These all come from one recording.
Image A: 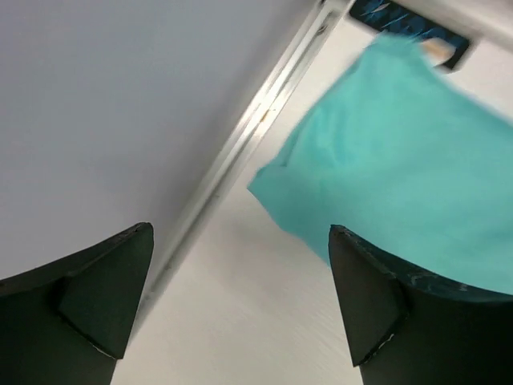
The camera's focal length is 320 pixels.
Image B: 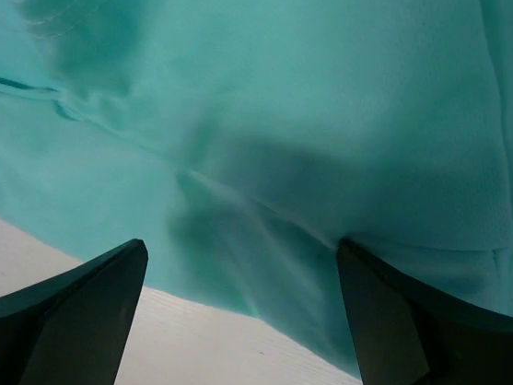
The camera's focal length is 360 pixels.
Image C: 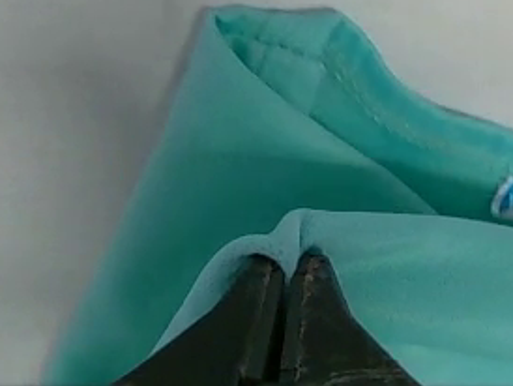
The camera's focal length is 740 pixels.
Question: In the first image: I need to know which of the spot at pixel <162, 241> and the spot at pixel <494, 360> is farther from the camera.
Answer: The spot at pixel <162, 241>.

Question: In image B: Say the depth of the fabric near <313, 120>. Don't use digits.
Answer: Five inches.

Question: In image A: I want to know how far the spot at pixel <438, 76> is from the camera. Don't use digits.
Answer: Ten inches.

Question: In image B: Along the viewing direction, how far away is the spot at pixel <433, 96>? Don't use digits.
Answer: Four inches.

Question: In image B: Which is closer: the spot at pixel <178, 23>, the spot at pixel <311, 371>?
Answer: The spot at pixel <178, 23>.

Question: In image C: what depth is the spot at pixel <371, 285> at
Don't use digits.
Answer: Seven inches.

